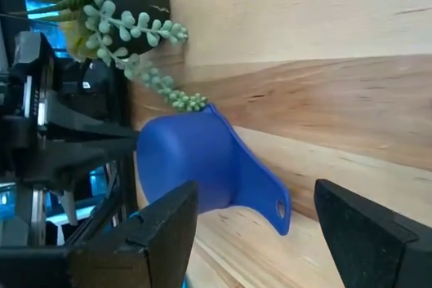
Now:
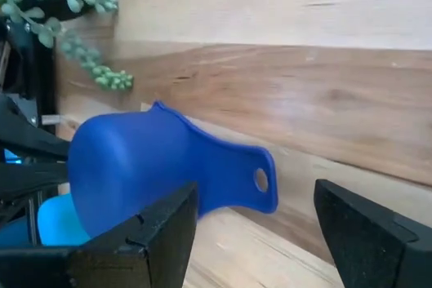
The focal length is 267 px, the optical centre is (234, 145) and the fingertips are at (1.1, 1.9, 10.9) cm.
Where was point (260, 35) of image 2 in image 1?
[343, 49]
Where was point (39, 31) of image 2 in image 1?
[124, 67]
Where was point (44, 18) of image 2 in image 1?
[127, 55]
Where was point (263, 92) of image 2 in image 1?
[349, 105]
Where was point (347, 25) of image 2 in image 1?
out of view
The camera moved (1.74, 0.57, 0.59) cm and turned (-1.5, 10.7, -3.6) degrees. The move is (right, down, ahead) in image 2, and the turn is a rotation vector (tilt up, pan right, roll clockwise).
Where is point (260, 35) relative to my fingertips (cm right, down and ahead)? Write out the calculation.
In image 1: (343, 49)
Lens distortion: small
Corrected for the turn = (343, 49) rotated by (1.5, -10.7, 3.6) degrees = (295, 52)
Shift in x = 295 − 260 = 35 px
Pixels from centre = 295 − 234 = 61 px
Depth = (focal length × move right − pixels from centre × move ahead) / shift = (267 × 1.74 − 61 × 0.59) / 35 = (464.58 − 35.99) / 35 = 428.59 / 35 = 12.2 cm
Right of the camera = (x − centre x) × depth / focal length = (260 − 234) × 12.2 / 267 = 1.2 cm
Down from the camera = (y − centre y) × depth / focal length = (35 − 145) × 12.2 / 267 = -5.0 cm
Offset = (right, down, depth) − fingertips = (1.2, -5.0, 12.2) − (1.1, 1.9, 10.9) = (0.1, -6.9, 1.3) cm
Would closing now pinch that exact spot? no
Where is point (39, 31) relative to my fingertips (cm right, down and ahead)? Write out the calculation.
In image 1: (124, 67)
Lens distortion: small
Corrected for the turn = (124, 67) rotated by (1.5, -10.7, 3.6) degrees = (65, 42)
Shift in x = 65 − 39 = 26 px
Pixels from centre = 65 − 234 = -169 px
Depth = (focal length × move right − pixels from centre × move ahead) / shift = (267 × 1.74 − (-169) × 0.59) / 26 = (464.58 − (-99.71)) / 26 = 564.29 / 26 = 21.7 cm
Right of the camera ≈ -16.1 cm
Down from the camera ≈ -9.4 cm
Offset = (right, down, depth) − fingertips = (-16.1, -9.4, 21.7) − (1.1, 1.9, 10.9) = (-17.2, -11.3, 10.8) cm
Would closing now pinch that exact spot? no
